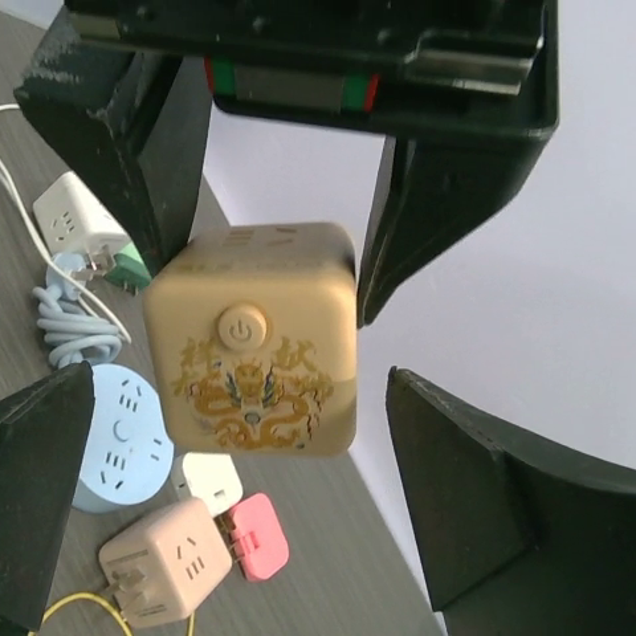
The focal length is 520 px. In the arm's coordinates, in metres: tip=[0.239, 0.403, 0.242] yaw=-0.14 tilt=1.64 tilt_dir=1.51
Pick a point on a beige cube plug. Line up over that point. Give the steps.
Beige cube plug: pixel (252, 310)
Spot straight below the gripper: (237, 380)
Error right in the image ~ -0.019 m (measured parallel to the ground, though from here the point appears right of the landing spot)
Error up in the image ~ -0.002 m
Image right, in the arm's axes = (cos(yaw), sin(yaw)) = (cos(-0.14), sin(-0.14)) = (0.990, -0.140)
Image up, in the arm's axes = (-sin(yaw), cos(yaw)) = (0.140, 0.990)
Move = error right * image right + error up * image up = -0.019 * (0.990, -0.140) + (-0.002) * (0.140, 0.990) = (-0.019, 0.001) m
New position = tip + move = (0.239, 0.403) + (-0.019, 0.001) = (0.220, 0.404) m
Distance to move = sqrt((-0.019)**2 + 0.001**2) = 0.019 m
Lined up before moving (within 0.02 m)? 0.019 < 0.02, so yes
